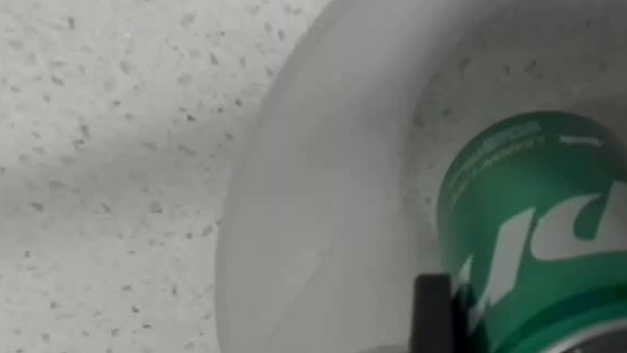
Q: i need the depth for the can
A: 5.0 inches
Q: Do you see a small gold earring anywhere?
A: no
